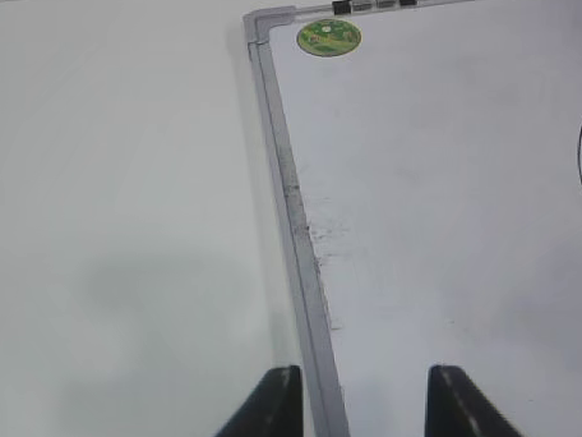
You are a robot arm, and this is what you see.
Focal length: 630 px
Is the arm lined up on the blackboard @ (455, 242), give or take 4.4cm? Yes or no?
Answer:
No
How far must you still advance to be level with the blackboard @ (455, 242)?
Answer:
26cm
